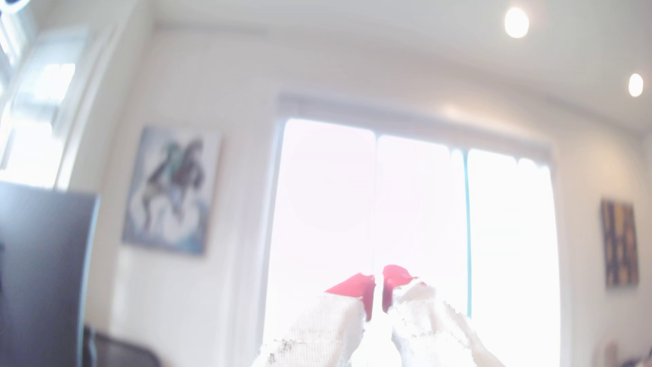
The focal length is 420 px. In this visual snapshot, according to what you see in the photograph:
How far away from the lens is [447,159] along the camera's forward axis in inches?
32.36

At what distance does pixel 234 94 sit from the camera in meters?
0.736

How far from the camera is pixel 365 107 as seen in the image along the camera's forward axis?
781 mm

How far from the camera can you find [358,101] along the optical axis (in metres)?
0.778

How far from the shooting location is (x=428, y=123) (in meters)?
0.797

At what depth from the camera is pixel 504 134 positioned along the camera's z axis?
82.3 centimetres

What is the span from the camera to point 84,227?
0.288 m

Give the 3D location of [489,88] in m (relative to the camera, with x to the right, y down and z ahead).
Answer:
(0.320, -0.226, 0.843)

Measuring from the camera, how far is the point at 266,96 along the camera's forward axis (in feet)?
2.451

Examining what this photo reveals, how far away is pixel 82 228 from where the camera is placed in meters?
0.287

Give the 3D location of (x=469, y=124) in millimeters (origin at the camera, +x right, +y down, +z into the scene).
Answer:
(258, -136, 809)
